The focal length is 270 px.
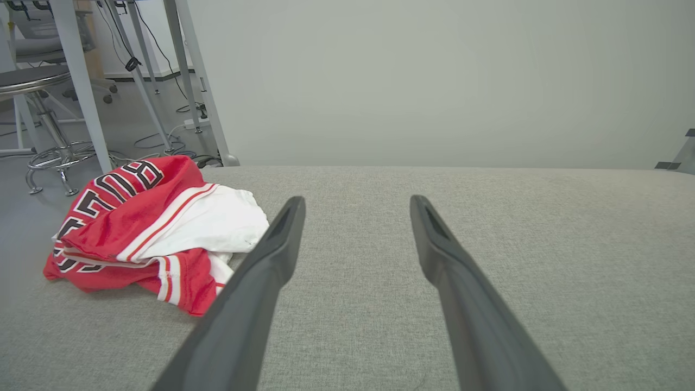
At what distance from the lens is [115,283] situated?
23.7 cm

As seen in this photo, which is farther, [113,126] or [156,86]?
[156,86]

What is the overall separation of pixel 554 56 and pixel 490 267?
0.513 meters

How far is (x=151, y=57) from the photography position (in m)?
2.402

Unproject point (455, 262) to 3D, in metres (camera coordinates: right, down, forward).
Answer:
(0.030, 0.021, 0.073)

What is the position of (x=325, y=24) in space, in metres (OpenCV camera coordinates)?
(-0.045, -0.333, 0.542)

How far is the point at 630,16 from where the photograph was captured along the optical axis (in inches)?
18.47

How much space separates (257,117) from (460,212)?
54.9cm

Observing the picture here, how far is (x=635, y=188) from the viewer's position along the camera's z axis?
1.322 feet

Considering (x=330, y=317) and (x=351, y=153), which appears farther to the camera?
(x=351, y=153)

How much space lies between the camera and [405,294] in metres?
0.248

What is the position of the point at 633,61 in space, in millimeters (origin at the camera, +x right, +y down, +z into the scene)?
(589, -255, 512)

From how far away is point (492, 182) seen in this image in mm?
414

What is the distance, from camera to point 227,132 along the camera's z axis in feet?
2.355

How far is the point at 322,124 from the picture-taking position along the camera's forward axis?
67.1cm

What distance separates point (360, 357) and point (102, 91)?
112.86 inches

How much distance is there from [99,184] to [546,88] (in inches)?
30.88

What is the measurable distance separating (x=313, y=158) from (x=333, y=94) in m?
0.184

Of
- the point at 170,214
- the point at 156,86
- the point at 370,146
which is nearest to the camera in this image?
the point at 170,214

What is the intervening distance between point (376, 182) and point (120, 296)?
33.3 cm

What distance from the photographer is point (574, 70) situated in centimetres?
53.6

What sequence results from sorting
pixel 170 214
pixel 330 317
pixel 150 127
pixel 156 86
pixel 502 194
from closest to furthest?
1. pixel 330 317
2. pixel 170 214
3. pixel 502 194
4. pixel 150 127
5. pixel 156 86

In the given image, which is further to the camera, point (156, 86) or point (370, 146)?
point (156, 86)
